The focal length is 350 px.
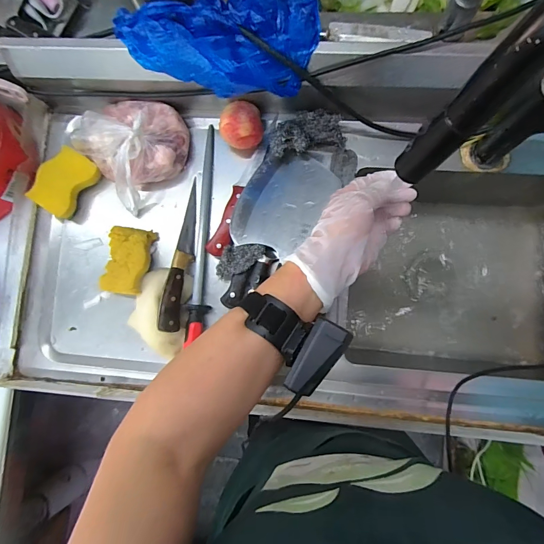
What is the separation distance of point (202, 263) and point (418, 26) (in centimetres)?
50.6

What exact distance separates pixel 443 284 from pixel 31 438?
84.5 centimetres

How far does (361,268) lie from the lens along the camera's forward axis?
34.2 cm

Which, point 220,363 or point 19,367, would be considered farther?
point 19,367

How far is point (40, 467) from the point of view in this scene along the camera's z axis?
680 mm

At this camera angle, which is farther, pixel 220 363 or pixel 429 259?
pixel 429 259

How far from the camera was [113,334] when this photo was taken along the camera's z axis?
0.57 m

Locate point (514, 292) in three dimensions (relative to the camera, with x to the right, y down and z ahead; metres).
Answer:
(0.481, 0.041, 0.689)

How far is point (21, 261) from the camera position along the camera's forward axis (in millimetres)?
563

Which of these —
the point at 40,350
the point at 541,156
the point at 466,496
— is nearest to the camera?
the point at 466,496

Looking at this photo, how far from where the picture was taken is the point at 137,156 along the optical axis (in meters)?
0.52

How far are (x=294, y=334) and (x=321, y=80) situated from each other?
1.174ft

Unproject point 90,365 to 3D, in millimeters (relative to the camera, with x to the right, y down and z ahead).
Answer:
(-294, 151, 563)

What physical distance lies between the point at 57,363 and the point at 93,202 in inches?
10.75

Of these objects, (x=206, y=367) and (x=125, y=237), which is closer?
(x=206, y=367)

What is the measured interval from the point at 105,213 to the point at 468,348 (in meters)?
0.73

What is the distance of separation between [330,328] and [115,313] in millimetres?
407

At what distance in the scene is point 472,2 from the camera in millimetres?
460

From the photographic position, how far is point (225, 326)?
0.30 meters

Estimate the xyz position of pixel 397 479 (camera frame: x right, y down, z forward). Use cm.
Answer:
(8.5, 14.1, 23.6)

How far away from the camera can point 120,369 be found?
0.57 m

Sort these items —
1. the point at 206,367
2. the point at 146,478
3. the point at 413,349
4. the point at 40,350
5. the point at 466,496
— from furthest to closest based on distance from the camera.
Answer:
the point at 413,349 > the point at 40,350 > the point at 206,367 > the point at 146,478 > the point at 466,496

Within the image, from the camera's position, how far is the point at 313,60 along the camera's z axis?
0.45m
